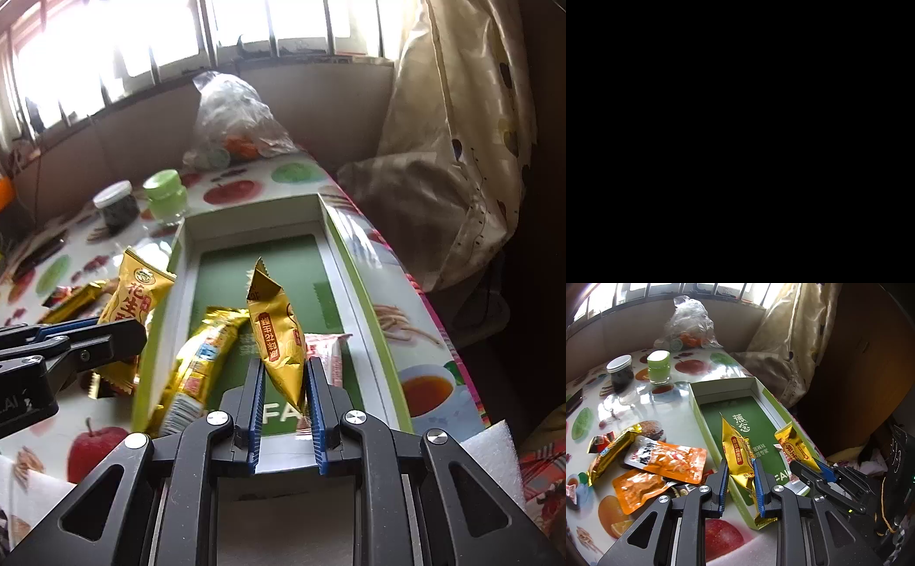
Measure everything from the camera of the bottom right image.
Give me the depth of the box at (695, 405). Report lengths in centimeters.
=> 20.0 centimeters
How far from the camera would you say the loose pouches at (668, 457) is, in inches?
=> 6.2 inches
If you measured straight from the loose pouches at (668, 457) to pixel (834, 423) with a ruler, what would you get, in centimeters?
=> 93.2 centimeters
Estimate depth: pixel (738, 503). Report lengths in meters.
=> 0.145 meters
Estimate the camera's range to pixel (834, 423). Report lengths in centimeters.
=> 73.9 centimeters
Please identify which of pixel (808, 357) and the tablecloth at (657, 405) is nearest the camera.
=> the tablecloth at (657, 405)
